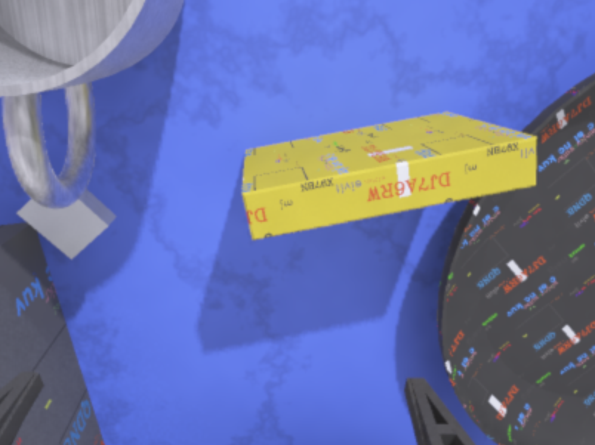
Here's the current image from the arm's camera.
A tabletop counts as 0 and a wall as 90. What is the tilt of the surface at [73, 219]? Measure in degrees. 0 deg
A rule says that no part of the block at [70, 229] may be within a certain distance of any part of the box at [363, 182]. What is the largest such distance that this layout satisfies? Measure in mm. 65 mm
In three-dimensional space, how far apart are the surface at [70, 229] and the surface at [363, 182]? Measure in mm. 134 mm
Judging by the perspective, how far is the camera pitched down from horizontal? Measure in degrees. 70 deg
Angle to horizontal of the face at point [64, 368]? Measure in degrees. 90 deg
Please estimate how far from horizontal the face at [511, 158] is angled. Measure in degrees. 0 deg
